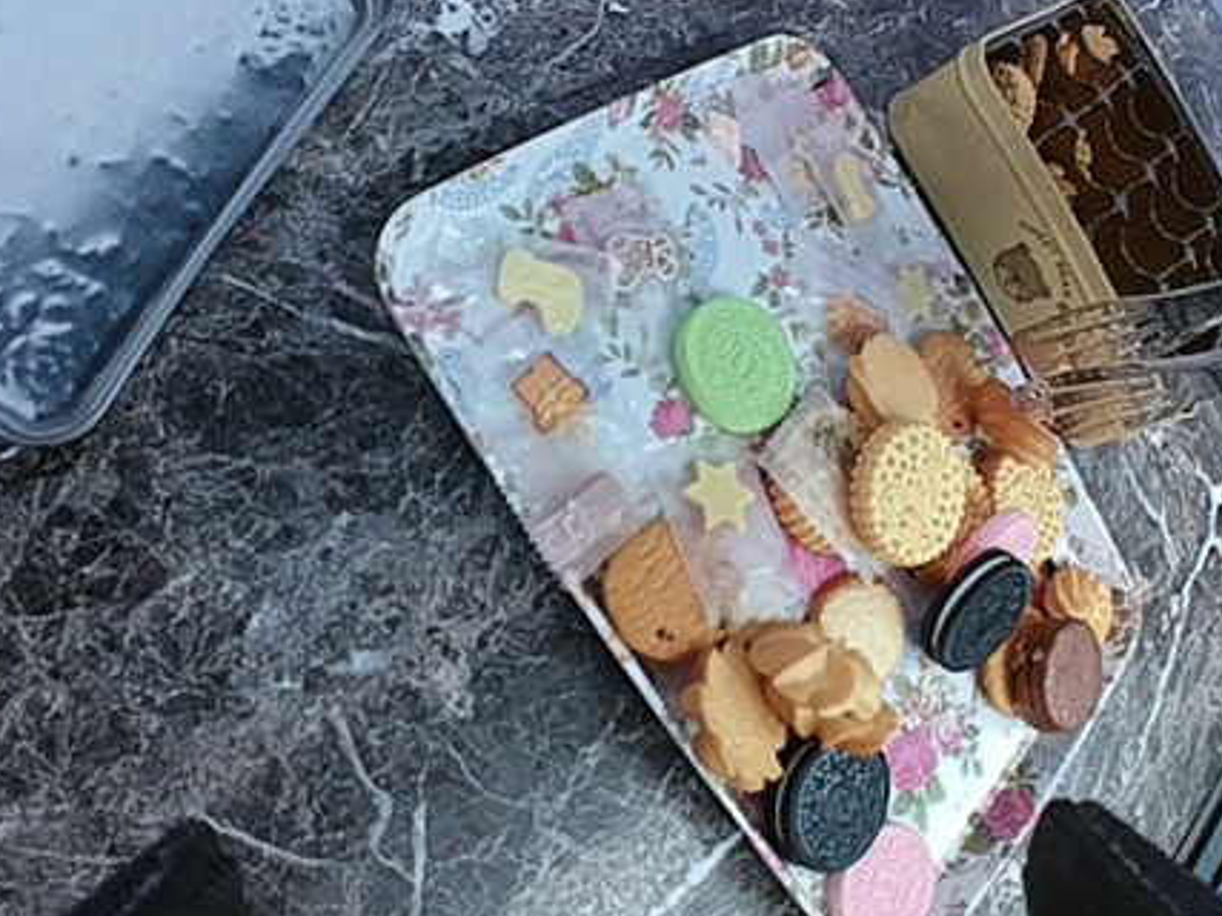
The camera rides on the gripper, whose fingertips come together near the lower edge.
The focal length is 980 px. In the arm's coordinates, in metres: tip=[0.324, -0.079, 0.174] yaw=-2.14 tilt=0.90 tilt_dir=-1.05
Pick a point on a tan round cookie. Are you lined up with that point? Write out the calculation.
Tan round cookie: pixel (908, 490)
Where the gripper would land if it went straight down: (319, 774)
Offset right in the picture ≈ 0.175 m
Offset up in the picture ≈ 0.083 m
Picture right, in the arm's axes = (cos(yaw), sin(yaw)) = (cos(-2.14), sin(-2.14)) = (-0.539, -0.842)
Picture up, in the arm's axes = (-sin(yaw), cos(yaw)) = (0.842, -0.539)
Move = offset right × picture right + offset up × picture up = 0.175 × (-0.539, -0.842) + 0.083 × (0.842, -0.539) = (-0.024, -0.192) m
New position = tip + move = (0.324, -0.079) + (-0.024, -0.192) = (0.300, -0.271) m
Distance to move = √((-0.024)² + (-0.192)²) = 0.193 m
Lined up (within 0.02 m)? 0.193 ≥ 0.02, so no
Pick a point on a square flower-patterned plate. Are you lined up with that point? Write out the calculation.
Square flower-patterned plate: pixel (685, 141)
Where the gripper would land if it went straight down: (319, 774)
Offset right in the picture ≈ 0.110 m
Offset up in the picture ≈ 0.207 m
Picture right, in the arm's axes = (cos(yaw), sin(yaw)) = (cos(-2.14), sin(-2.14)) = (-0.539, -0.842)
Picture up, in the arm's axes = (-sin(yaw), cos(yaw)) = (0.842, -0.539)
Move = offset right × picture right + offset up × picture up = 0.110 × (-0.539, -0.842) + 0.207 × (0.842, -0.539) = (0.115, -0.204) m
New position = tip + move = (0.324, -0.079) + (0.115, -0.204) = (0.439, -0.283) m
Distance to move = √(0.115² + (-0.204)²) = 0.234 m
Lined up (within 0.02 m)? 0.234 ≥ 0.02, so no
